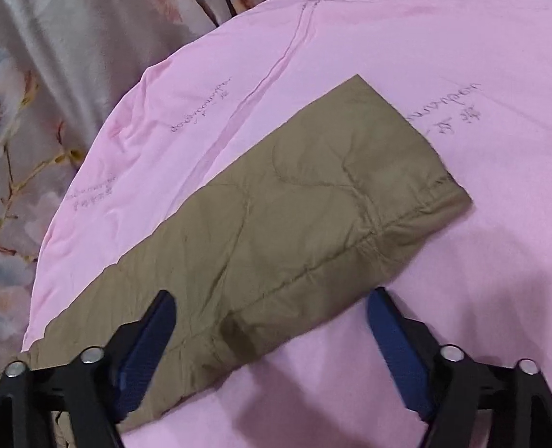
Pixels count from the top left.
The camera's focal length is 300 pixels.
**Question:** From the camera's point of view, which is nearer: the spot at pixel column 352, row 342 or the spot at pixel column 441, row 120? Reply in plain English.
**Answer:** That's the spot at pixel column 352, row 342.

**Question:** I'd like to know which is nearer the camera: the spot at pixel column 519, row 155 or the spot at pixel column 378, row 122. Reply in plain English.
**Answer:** The spot at pixel column 519, row 155, by the look of it.

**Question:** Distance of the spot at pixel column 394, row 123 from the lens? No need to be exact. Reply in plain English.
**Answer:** Roughly 5 in.

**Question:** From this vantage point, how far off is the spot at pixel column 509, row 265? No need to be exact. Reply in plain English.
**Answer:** Somewhere near 4 in.

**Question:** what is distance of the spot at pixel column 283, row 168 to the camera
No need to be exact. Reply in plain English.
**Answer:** Somewhere near 7 in.

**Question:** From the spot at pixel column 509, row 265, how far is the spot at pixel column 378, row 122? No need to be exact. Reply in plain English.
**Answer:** Best guess: 4 in.

